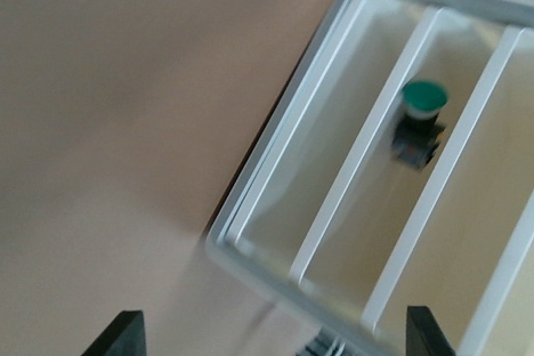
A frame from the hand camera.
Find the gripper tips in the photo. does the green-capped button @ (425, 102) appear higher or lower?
In the photo, the green-capped button @ (425, 102) appears higher than the gripper tips.
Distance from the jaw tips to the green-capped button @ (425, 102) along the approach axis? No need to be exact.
Approx. 219 mm.
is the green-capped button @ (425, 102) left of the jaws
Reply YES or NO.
NO.
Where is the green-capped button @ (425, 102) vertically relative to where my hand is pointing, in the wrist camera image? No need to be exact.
Shift 85 mm up to line up.
